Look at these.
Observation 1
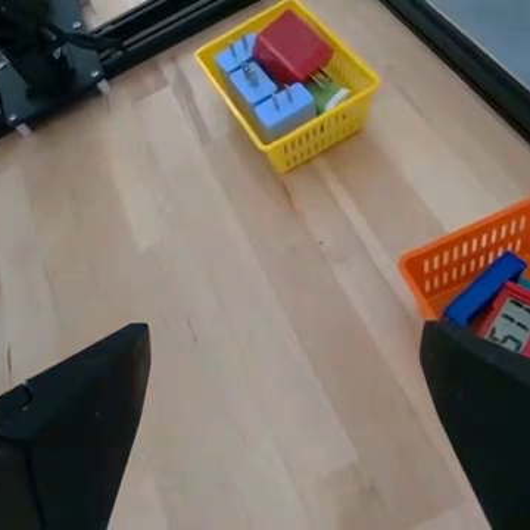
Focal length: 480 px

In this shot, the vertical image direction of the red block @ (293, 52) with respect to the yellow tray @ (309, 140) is up.
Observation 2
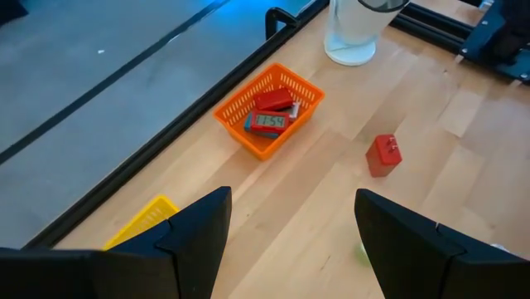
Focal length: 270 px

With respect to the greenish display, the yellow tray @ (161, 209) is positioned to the left in the frame.
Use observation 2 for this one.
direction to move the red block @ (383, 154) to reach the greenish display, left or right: left
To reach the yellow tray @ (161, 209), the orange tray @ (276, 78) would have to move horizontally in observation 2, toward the left.
